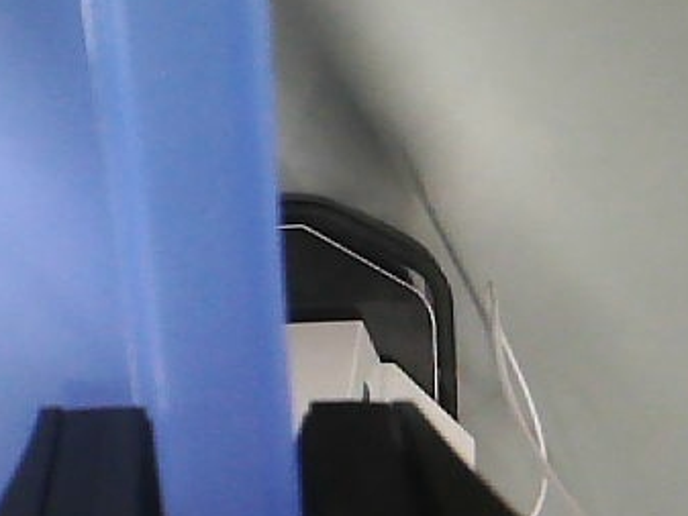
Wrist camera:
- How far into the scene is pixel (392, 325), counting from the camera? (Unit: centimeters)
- About 128.0 cm.
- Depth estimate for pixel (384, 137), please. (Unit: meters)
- About 1.016 m.
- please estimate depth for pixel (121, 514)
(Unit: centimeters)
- About 9.0 cm.
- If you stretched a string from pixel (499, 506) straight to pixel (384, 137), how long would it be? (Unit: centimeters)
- About 93.4 cm.
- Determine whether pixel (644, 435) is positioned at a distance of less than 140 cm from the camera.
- Yes.
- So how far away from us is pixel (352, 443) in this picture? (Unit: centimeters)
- About 10.5 cm.
